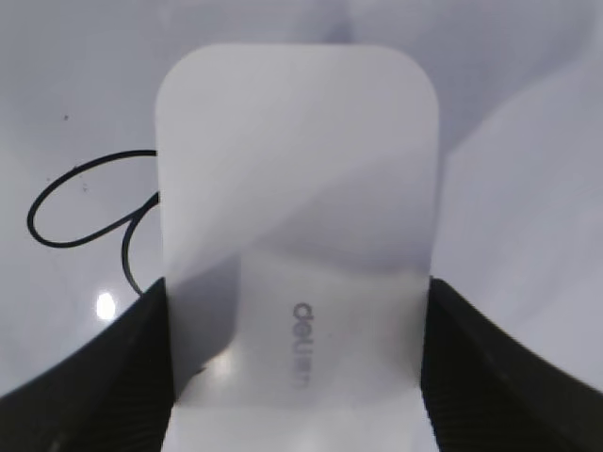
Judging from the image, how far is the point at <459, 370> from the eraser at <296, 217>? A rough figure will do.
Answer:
As the crow flies, the point at <459, 370> to the eraser at <296, 217> is 4 centimetres.
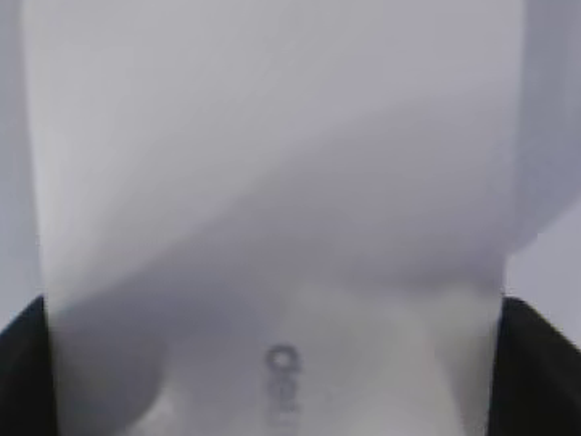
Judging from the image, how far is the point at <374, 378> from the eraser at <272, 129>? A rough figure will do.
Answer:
As the crow flies, the point at <374, 378> to the eraser at <272, 129> is 4 centimetres.
